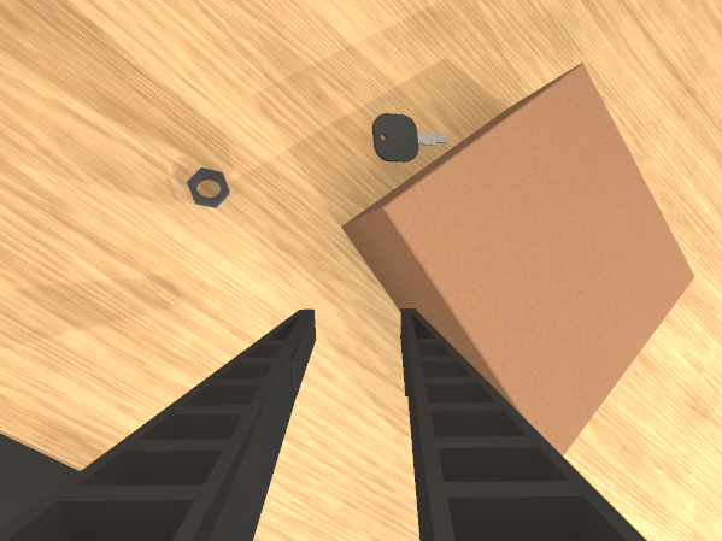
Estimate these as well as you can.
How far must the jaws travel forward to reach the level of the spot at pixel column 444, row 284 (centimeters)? 3 cm.
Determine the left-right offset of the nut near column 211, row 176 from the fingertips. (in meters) Left by 0.07 m.
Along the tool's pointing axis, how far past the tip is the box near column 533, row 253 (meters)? 0.05 m.
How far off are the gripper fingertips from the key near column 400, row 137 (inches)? 5 in.
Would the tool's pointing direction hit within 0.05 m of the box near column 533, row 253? No.
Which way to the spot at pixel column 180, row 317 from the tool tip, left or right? Left.
